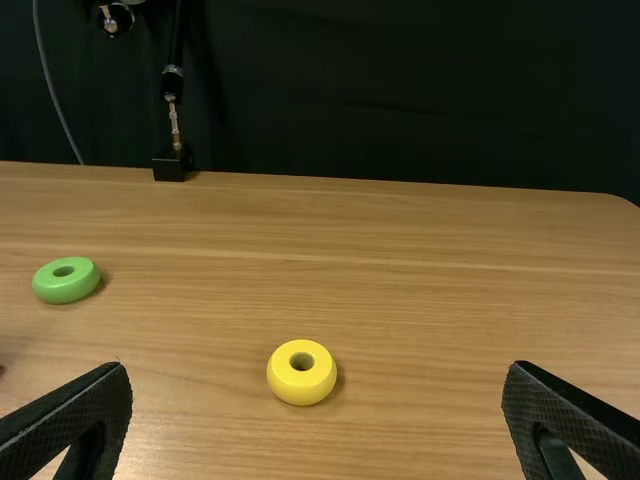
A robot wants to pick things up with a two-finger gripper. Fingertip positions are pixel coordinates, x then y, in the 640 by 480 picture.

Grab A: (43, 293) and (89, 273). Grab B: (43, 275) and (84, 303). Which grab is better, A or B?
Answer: B

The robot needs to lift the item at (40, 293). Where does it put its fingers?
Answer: [[21, 300], [111, 272]]

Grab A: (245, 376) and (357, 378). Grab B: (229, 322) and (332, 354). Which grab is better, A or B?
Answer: A

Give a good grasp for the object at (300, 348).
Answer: [[252, 377], [351, 381]]

